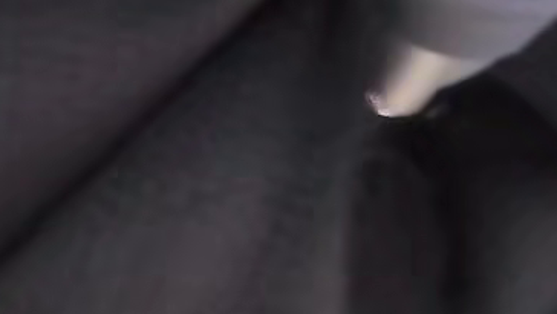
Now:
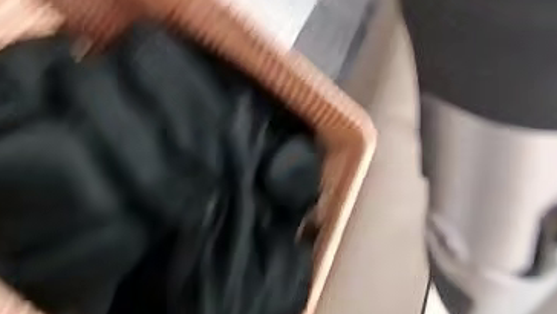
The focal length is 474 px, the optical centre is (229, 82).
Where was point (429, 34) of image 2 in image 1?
on the gripper
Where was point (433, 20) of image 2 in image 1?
on the gripper
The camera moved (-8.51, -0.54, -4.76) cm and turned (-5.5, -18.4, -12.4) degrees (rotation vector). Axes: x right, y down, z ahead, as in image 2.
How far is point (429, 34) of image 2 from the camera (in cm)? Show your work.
Match in image 1: it moves with the camera, so can't triangulate
Depth ≈ 8.5 cm
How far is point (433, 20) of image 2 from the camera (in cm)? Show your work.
Match in image 1: it moves with the camera, so can't triangulate
Depth ≈ 8.2 cm
